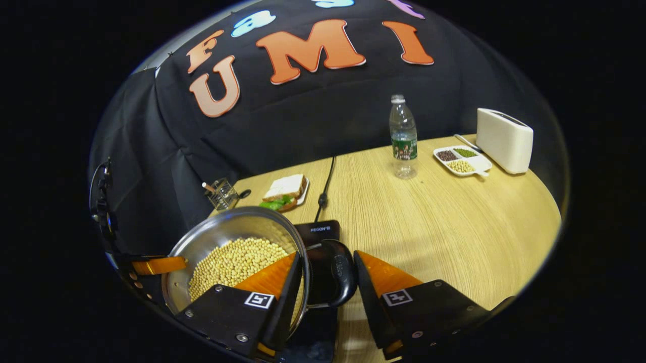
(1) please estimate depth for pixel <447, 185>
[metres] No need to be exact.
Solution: 0.31 metres
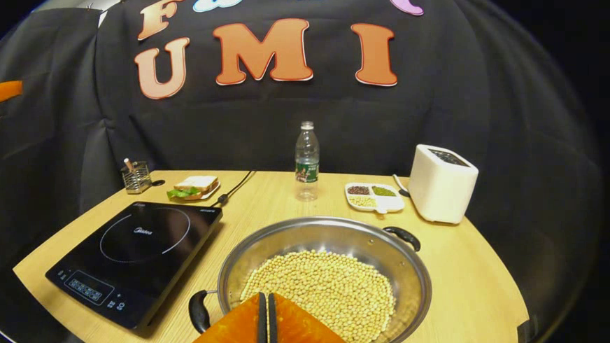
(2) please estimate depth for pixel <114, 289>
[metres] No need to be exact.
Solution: 0.19 metres
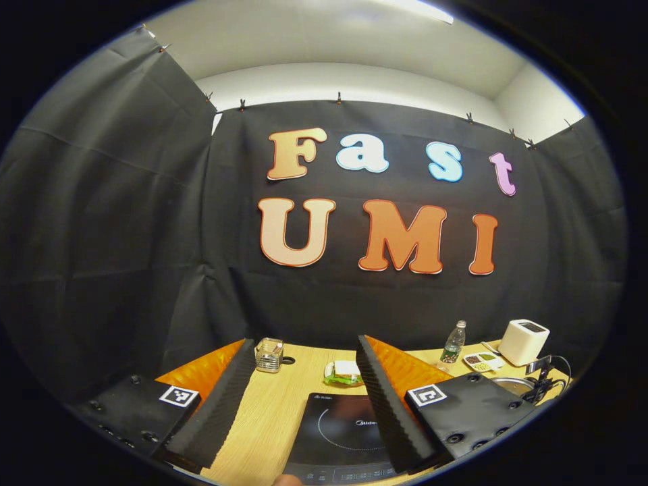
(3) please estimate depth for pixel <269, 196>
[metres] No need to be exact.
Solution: 0.88 metres
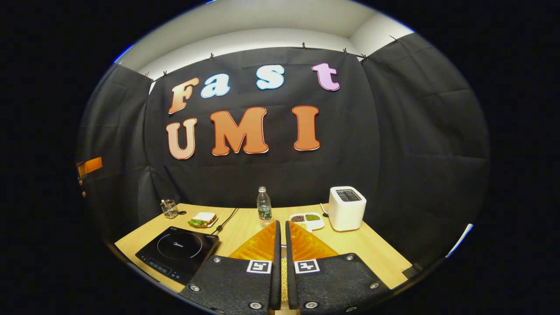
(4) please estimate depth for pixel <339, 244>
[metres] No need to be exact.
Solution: 0.40 metres
